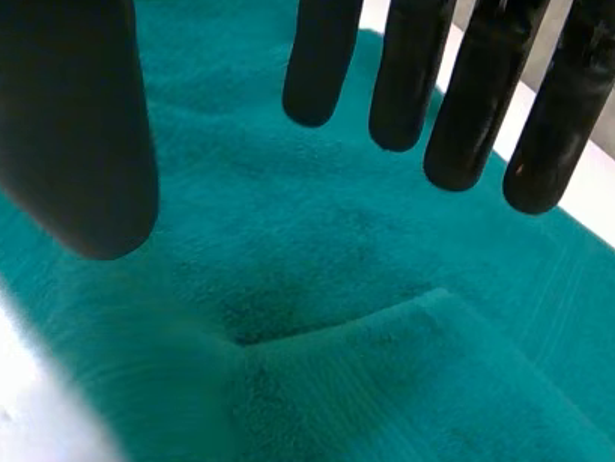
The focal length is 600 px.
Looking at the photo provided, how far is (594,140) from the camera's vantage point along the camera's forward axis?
2.052 feet

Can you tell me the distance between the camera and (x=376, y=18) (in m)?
0.598

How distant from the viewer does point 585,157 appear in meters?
0.581

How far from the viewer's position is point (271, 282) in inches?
12.77

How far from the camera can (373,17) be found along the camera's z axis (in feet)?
1.962
